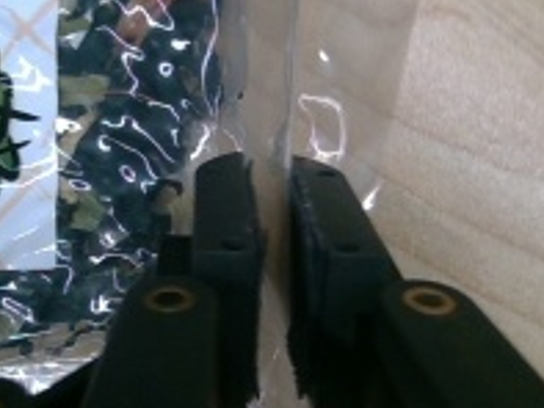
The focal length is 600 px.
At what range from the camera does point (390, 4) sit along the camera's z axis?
4.79 inches

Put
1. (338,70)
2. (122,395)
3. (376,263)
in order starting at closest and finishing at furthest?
(122,395), (376,263), (338,70)

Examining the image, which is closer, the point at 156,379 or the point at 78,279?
the point at 156,379

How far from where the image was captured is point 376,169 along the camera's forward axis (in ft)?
0.39

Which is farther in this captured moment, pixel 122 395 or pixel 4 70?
pixel 4 70

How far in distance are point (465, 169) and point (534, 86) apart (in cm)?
2.1

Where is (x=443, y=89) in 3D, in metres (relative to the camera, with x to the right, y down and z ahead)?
(0.033, -0.022, 0.120)

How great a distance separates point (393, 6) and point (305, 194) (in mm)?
53

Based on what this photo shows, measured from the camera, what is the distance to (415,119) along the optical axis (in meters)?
0.12

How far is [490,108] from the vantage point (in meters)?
0.12

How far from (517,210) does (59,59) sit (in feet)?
0.29

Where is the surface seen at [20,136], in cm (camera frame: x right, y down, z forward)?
(-3.9, -1.1, 9.0)

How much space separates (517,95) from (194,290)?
8.1 cm

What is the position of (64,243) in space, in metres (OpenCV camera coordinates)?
(-0.032, 0.006, 0.091)

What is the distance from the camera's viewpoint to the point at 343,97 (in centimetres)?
11.3

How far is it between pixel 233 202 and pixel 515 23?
7.3 centimetres

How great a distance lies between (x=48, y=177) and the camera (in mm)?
91

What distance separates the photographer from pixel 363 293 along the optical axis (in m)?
0.08

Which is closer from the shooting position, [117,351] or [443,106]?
[117,351]

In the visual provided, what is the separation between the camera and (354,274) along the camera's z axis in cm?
7.7

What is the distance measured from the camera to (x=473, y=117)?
0.12 meters

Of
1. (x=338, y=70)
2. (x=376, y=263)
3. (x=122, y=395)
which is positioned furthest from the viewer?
(x=338, y=70)

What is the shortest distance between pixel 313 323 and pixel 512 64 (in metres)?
0.07
